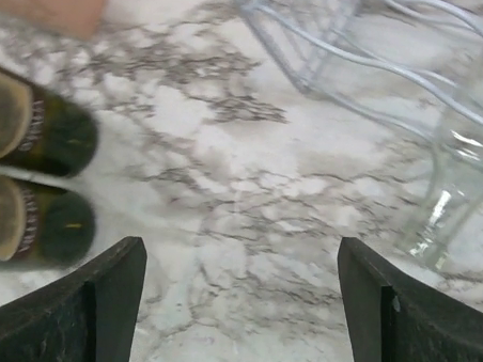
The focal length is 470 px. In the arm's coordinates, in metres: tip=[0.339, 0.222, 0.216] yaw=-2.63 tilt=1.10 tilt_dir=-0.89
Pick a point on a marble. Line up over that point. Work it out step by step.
Marble: pixel (243, 173)
Where the gripper would land: (341, 266)
Offset right in the picture ≈ -0.076 m
Offset up in the picture ≈ 0.075 m
Picture right, in the arm's axes = (cos(yaw), sin(yaw)) = (cos(-2.63), sin(-2.63)) = (-0.872, -0.490)
Picture up, in the arm's axes = (-sin(yaw), cos(yaw)) = (0.490, -0.872)
Move = offset right × picture right + offset up × picture up = -0.076 × (-0.872, -0.490) + 0.075 × (0.490, -0.872) = (0.103, -0.028) m
New position = tip + move = (0.339, 0.222) + (0.103, -0.028) = (0.442, 0.194) m
Distance to move = √(0.103² + (-0.028)²) = 0.107 m
Lined up to begin with (within 0.02 m)? 0.107 ≥ 0.02, so no
